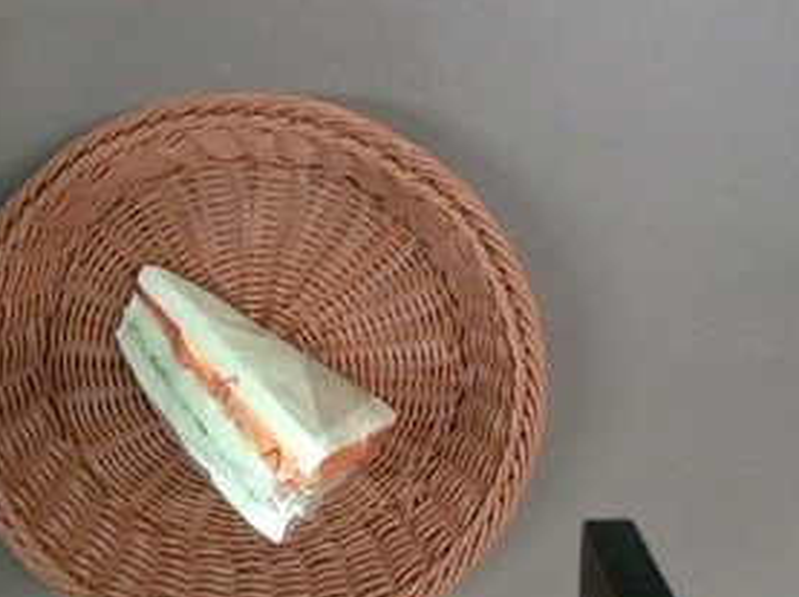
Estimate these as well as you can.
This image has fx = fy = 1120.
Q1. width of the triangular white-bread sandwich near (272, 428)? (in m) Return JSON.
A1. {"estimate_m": 0.070}

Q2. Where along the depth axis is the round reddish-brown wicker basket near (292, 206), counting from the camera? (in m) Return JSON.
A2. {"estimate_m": 0.571}

